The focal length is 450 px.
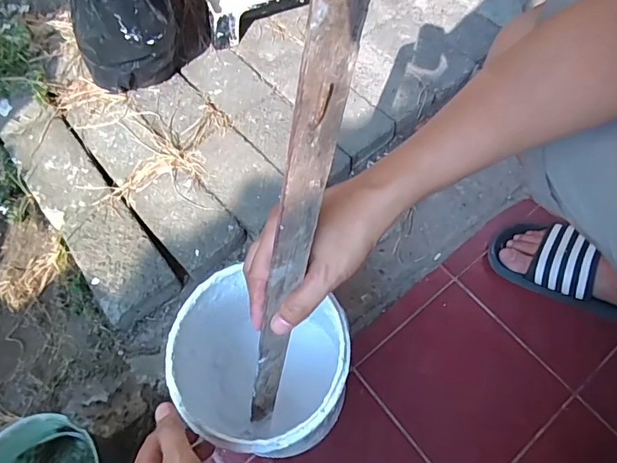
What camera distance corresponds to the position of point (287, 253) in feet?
0.989

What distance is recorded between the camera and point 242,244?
28.62 inches

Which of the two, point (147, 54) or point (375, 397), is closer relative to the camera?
point (375, 397)

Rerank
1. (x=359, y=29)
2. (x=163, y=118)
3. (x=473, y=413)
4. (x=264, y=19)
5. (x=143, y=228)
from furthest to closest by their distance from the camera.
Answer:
(x=264, y=19)
(x=163, y=118)
(x=143, y=228)
(x=473, y=413)
(x=359, y=29)

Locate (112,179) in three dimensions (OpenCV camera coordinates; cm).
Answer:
(-33.8, -9.1, 76.8)

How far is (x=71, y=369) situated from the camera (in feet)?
2.155

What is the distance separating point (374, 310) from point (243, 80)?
1.636ft

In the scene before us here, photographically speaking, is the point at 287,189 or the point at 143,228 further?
the point at 143,228

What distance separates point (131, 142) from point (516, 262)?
0.665 meters

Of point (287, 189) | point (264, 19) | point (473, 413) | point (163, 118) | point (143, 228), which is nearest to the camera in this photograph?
point (287, 189)

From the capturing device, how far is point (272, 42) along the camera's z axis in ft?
2.955

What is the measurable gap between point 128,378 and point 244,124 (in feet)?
1.479

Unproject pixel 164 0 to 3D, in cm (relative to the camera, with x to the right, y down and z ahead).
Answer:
(-24.1, -38.7, 72.1)

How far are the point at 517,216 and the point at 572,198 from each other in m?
0.339

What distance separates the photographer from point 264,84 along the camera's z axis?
2.802ft

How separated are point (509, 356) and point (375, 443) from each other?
218 millimetres

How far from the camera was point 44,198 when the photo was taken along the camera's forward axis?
751 mm

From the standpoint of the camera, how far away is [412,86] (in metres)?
0.834

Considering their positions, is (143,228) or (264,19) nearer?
(143,228)

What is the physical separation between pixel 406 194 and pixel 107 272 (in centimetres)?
51.7

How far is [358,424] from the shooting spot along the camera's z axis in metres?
0.605

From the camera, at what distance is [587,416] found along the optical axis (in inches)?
24.42

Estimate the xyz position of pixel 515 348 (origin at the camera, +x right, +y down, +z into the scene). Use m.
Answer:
(0.288, 0.160, 0.649)
